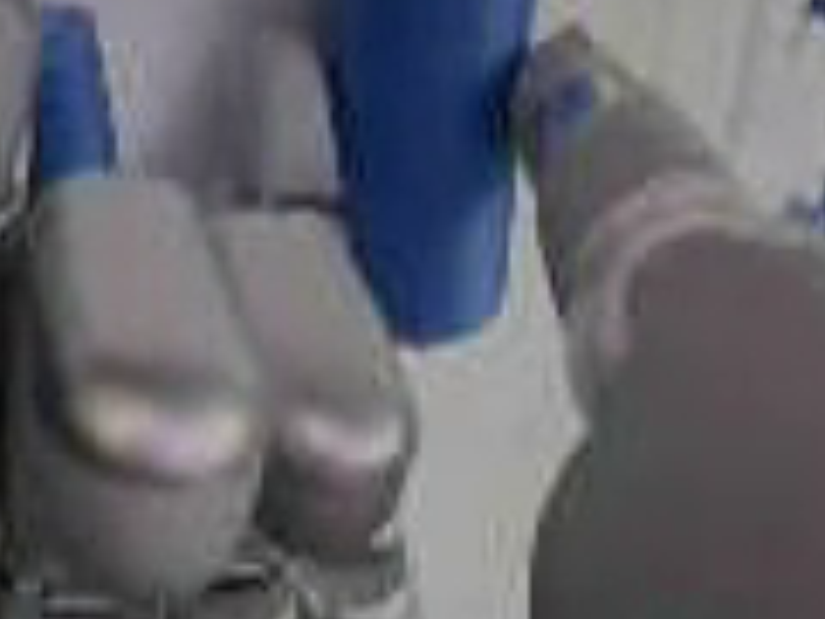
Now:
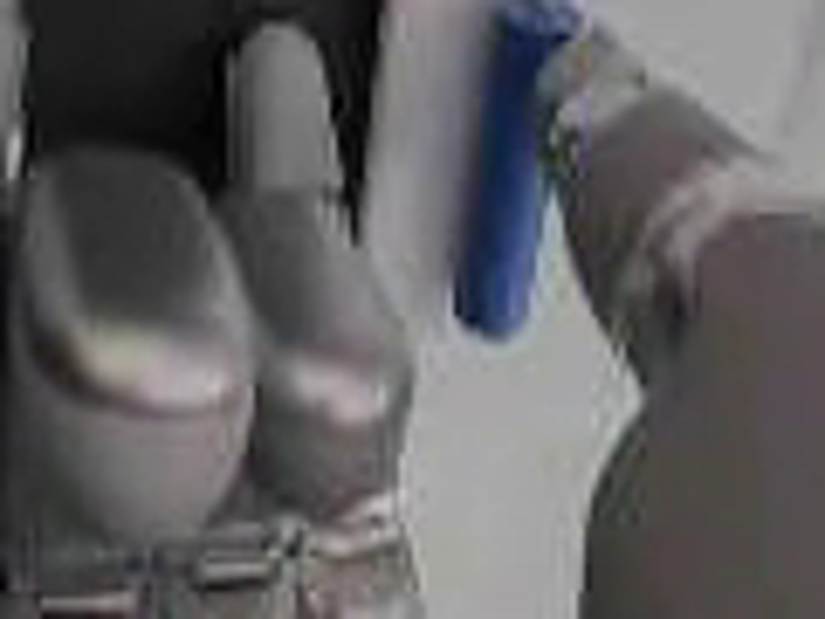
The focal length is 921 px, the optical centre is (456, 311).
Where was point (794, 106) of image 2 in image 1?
hidden
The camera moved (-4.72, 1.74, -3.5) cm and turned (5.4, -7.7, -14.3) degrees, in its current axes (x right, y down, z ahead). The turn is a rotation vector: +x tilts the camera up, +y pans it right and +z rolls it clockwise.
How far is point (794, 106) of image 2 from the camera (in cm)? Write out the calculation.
In image 1: hidden, so can't triangulate
Depth ~ 20.6 cm
